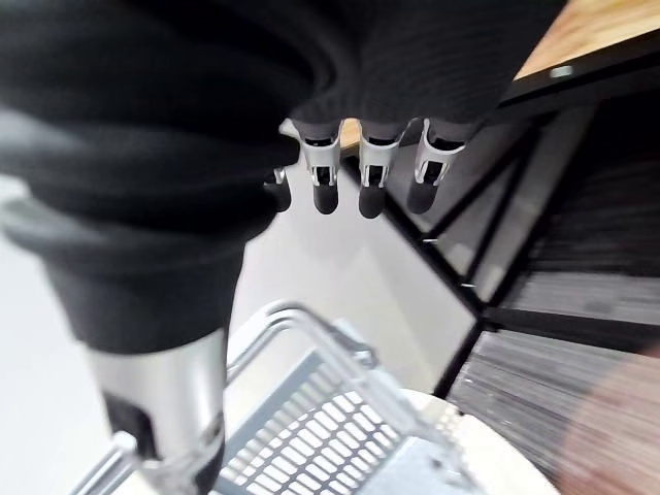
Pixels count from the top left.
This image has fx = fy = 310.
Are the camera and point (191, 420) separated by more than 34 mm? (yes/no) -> Yes.
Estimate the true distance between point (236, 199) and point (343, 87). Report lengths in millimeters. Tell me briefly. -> About 36 mm, straight-line.
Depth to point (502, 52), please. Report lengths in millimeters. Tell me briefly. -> 63 mm or so.
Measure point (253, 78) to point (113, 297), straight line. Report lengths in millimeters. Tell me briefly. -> roughly 46 mm
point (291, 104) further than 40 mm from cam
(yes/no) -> Yes.
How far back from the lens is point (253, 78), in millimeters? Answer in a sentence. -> It's roughly 51 mm from the lens.
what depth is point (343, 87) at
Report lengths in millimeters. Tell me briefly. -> Looks like 70 mm.
